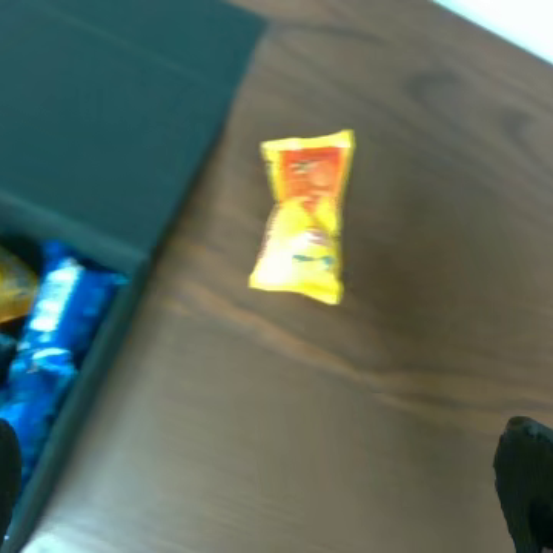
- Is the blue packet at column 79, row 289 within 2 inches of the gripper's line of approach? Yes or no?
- no
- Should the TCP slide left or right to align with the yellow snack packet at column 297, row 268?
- right
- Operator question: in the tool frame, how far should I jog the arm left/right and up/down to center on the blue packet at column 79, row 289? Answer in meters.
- left by 0.104 meters; down by 0.062 meters
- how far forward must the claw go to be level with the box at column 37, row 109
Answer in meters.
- ~0.252 meters
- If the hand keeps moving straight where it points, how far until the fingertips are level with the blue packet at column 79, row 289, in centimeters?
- ~19.6 centimeters
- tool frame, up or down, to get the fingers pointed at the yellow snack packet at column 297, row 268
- down
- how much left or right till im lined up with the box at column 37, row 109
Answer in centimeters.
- left by 13.5 centimeters
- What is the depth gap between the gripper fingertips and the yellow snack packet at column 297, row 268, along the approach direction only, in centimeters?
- ~25.4 centimeters
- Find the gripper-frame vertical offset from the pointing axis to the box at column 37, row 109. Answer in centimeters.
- up by 3.6 centimeters
